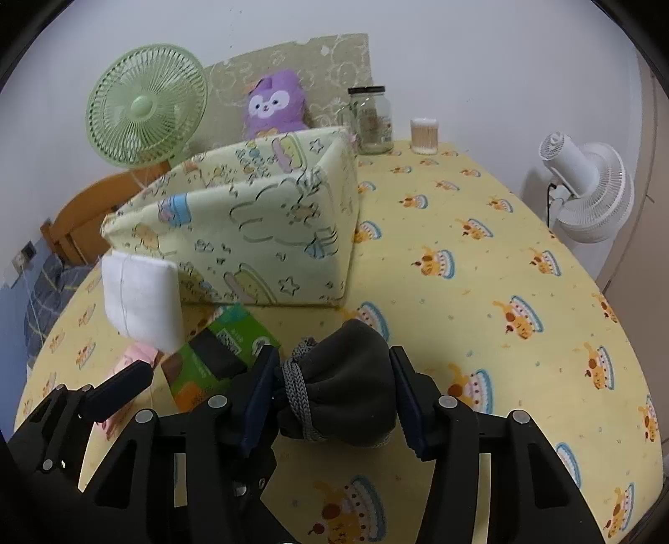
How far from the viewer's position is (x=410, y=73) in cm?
41.1

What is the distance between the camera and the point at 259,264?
0.161 metres

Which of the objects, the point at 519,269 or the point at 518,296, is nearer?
the point at 518,296

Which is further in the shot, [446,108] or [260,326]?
[446,108]

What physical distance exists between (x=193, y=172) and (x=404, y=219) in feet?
0.831

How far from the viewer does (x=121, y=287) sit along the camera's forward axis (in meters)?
0.148

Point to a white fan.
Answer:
[585, 197]

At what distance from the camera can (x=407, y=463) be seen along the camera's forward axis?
0.334 ft

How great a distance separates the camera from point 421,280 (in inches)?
7.52

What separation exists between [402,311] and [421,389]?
9.3 cm

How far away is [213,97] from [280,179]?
1.918ft

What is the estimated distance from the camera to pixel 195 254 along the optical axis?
16.0 cm

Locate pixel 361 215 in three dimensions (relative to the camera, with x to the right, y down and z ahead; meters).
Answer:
(0.032, -0.078, 0.274)

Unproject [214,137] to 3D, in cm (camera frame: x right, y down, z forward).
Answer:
(-29.9, -38.0, 52.4)

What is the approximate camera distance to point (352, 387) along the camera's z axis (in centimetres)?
9.6

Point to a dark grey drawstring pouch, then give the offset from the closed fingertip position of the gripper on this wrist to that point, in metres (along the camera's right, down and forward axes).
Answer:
(343,389), offset (0.003, 0.004, -0.033)

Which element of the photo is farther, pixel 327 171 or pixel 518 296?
pixel 518 296

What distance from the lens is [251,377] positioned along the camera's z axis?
0.091 m

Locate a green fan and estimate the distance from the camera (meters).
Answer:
(146,104), 0.231 meters

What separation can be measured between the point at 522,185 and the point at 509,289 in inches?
25.41

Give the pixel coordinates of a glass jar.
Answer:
[372,121]

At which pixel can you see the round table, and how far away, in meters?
[522,268], 0.183 meters

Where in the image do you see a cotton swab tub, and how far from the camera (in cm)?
(424, 135), 41.6 cm
